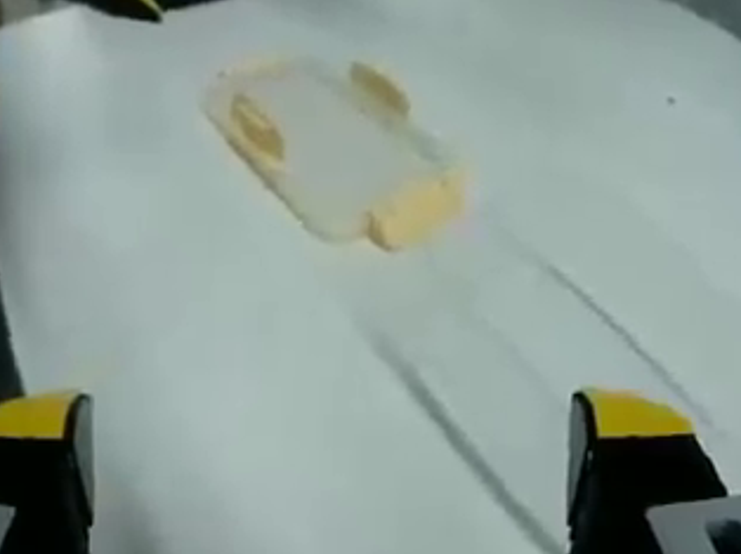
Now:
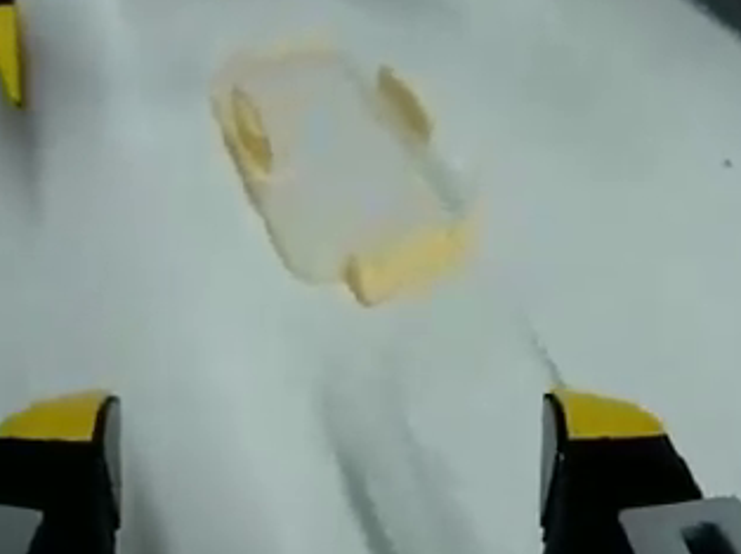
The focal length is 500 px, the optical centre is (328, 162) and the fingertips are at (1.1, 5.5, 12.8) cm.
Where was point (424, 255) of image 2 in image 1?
[427, 205]
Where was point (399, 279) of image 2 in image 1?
[414, 227]
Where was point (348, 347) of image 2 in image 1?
[382, 286]
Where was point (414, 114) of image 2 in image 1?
[391, 95]
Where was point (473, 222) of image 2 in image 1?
[460, 173]
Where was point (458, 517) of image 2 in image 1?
[516, 400]
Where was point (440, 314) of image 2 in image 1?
[455, 249]
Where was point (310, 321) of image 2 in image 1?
[342, 272]
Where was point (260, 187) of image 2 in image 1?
[273, 173]
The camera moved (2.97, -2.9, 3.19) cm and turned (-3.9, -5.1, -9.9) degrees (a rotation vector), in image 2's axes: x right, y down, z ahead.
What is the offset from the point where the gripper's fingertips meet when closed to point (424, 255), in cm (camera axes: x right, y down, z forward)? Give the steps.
Same point in image 1: (427, 205)
Lens distortion: small
With the camera's turn undone = (427, 205) rotated by (3.9, 5.1, 9.9) degrees = (467, 192)
Disparity in y = 192 - 255 = -63 px
Pixels from centre = 192 - 162 = 30 px
Depth = (focal length × move down - pixels from centre × move ahead) / disparity = (500 × (-2.9) - 30 × 3.19) / (-63) = (-1450 - 95.7) / (-63) = -1545.7 / (-63) = 24.5 cm
Right of the camera = (x - centre x) × depth / focal length = (424 - 328) × 24.5 / 500 = 4.7 cm
Down from the camera = (y - centre y) × depth / focal length = (255 - 162) × 24.5 / 500 = 4.6 cm
From the fingertips = (right, down, depth) - fingertips = (4.7, 4.6, 24.5) - (1.1, 5.5, 12.8) = (3.6, -0.9, 11.7) cm
Would the fingertips close on that exact spot? no
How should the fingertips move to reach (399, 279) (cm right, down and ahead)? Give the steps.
Same point in image 1: (414, 227)
Lens distortion: small
With the camera's turn undone = (414, 227) rotated by (3.9, 5.1, 9.9) degrees = (450, 211)
Disparity in y = 211 - 279 = -68 px
Pixels from centre = 211 - 162 = 49 px
Depth = (focal length × move down - pixels from centre × move ahead) / disparity = (500 × (-2.9) - 49 × 3.19) / (-68) = (-1450 - 156.31) / (-68) = -1606.31 / (-68) = 23.6 cm
Right of the camera ≈ 3.5 cm
Down from the camera ≈ 5.7 cm
From the fingertips = (right, down, depth) - fingertips = (3.5, 5.7, 23.6) - (1.1, 5.5, 12.8) = (2.4, 0.2, 10.8) cm
Would the fingertips close on that exact spot? no
